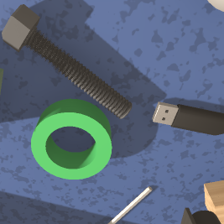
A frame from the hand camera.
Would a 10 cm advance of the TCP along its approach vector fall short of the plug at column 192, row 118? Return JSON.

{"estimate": false}

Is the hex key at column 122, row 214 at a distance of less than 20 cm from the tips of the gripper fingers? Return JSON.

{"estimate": true}

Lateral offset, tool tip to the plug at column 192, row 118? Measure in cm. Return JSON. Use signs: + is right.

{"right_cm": 6.2}

